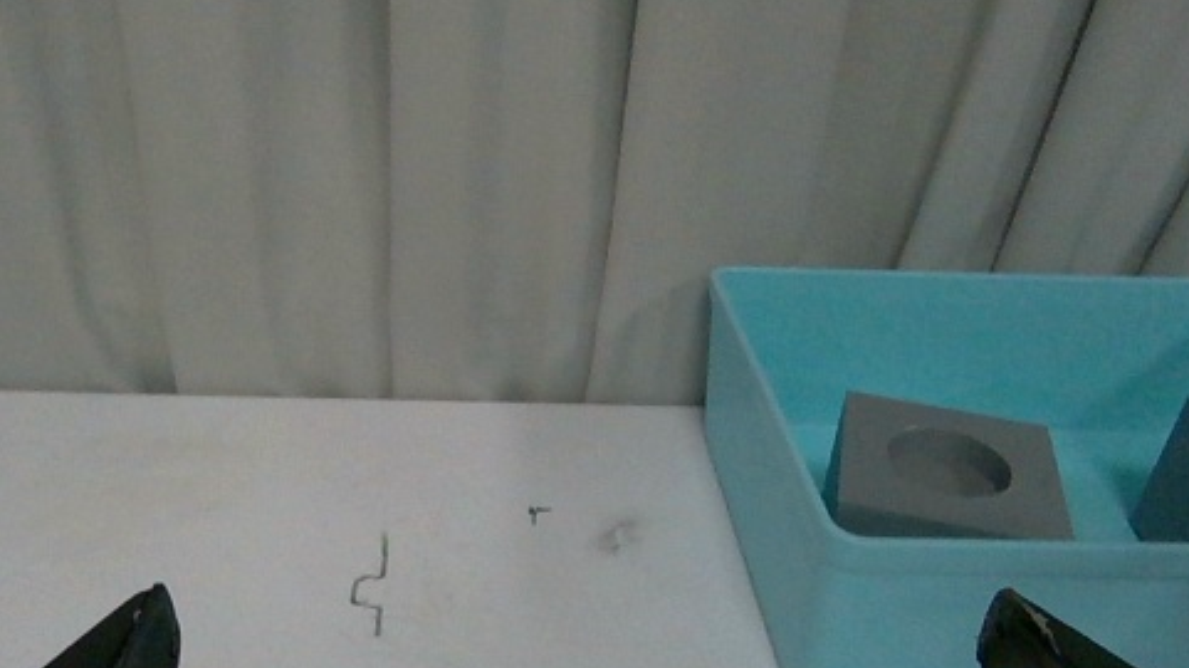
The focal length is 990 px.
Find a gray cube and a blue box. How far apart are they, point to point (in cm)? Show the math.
Gray cube: pixel (918, 466), depth ≈ 43.4 cm
Blue box: pixel (873, 619), depth ≈ 37.4 cm
Gap in the image plane ≈ 7.0 cm
Depth gap = 43.4 - 37.4 = 6.0 cm
Total distance = √(gap in the image plane² + depth gap²) = √(7.0² + 6.0²) = 9.2 cm
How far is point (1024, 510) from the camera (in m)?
0.394
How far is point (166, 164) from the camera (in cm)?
51.4
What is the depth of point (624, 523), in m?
0.516
